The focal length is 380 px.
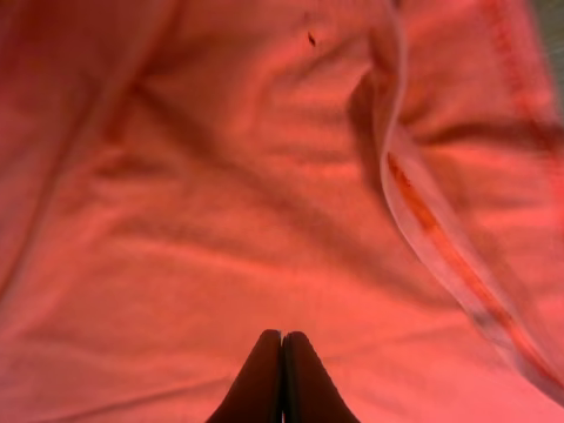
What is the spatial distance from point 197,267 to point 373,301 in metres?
0.093

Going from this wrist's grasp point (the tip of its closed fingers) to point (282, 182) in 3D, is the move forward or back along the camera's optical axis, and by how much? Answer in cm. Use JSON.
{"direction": "forward", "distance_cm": 8.9}

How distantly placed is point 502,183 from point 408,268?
5.4 centimetres

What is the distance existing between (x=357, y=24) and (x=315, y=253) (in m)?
0.105

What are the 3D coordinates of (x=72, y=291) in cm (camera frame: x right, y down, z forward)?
(-12.9, 4.9, 23.3)

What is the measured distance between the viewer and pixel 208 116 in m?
0.186

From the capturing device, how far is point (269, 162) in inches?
7.20

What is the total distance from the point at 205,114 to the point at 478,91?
122 millimetres

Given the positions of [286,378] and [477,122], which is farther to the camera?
[477,122]

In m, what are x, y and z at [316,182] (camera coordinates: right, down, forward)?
(0.016, -0.014, 0.179)

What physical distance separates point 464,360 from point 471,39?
14.3cm

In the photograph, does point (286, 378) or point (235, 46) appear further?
point (235, 46)

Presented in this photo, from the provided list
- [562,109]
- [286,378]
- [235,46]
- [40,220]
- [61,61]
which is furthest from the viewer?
[40,220]

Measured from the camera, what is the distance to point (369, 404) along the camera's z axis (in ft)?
0.653

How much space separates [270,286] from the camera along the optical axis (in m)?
0.198

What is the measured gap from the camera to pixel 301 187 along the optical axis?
18.2 cm

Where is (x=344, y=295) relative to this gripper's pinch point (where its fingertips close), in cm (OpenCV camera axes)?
(3.1, 0.7, 9.4)

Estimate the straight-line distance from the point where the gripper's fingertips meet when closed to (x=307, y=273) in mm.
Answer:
97

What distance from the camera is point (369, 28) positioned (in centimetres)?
16.0

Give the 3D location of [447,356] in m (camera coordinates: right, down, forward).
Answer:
(0.079, 0.070, 0.182)

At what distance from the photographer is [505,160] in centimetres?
15.6

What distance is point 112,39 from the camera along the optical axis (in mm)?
187

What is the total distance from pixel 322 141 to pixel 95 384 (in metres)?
0.213

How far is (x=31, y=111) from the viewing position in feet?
0.685

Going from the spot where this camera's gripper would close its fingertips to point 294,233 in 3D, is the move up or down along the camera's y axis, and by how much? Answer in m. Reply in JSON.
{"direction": "up", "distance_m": 0.024}

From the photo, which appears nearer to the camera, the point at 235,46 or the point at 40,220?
the point at 235,46

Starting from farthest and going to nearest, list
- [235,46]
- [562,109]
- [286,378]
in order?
[235,46] > [562,109] > [286,378]
